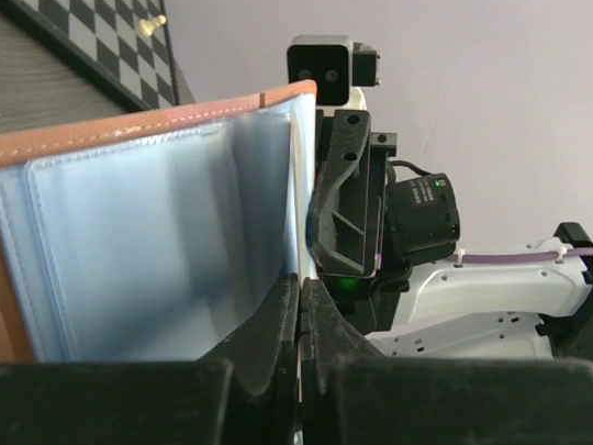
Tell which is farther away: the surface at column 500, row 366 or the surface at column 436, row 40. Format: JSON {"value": "surface at column 436, row 40"}
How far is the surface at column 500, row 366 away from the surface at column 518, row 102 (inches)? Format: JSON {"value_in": 31.2}
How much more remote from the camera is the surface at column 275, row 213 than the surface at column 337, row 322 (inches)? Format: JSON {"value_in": 2.0}
